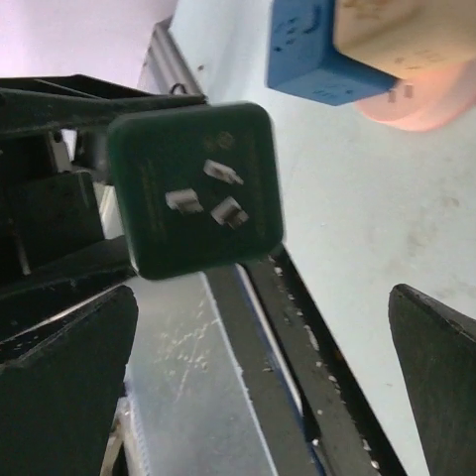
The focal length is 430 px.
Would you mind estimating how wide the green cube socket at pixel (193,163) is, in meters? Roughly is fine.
0.05 m
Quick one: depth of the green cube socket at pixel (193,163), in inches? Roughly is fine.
6 in
